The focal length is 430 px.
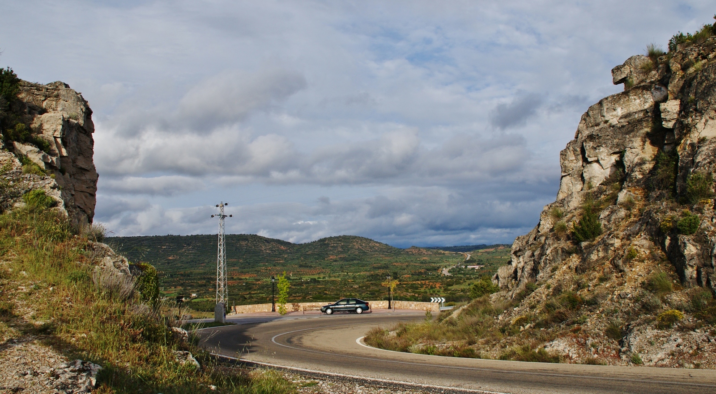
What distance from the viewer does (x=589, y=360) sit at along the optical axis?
12.3 metres

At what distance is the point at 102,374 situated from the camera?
639 cm

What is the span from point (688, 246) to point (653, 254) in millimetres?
1627

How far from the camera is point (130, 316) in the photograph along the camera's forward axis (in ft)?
27.5

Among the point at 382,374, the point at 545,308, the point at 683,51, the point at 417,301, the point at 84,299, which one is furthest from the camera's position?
the point at 417,301

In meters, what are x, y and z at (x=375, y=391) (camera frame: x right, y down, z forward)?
(0.36, 4.01, 8.88)

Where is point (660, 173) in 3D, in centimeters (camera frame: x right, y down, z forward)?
(1253, -96, 1795)

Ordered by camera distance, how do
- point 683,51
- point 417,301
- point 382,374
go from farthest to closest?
point 417,301
point 683,51
point 382,374

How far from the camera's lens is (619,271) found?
51.4 ft

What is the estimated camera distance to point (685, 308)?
1239cm

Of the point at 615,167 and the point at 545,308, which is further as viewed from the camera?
the point at 615,167

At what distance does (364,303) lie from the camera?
137ft

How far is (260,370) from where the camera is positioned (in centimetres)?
1066

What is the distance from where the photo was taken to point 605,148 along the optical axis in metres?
22.8

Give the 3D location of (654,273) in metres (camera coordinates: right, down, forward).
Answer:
(9.88, 2.55, 14.45)

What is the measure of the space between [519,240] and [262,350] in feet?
53.0

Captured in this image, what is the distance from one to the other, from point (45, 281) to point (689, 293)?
1671 centimetres

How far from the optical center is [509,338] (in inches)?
619

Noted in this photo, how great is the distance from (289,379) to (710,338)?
34.2 feet

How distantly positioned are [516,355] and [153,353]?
10.9m

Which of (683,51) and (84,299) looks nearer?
(84,299)

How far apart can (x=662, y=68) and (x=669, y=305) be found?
15.4m

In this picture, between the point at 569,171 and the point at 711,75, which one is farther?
the point at 569,171
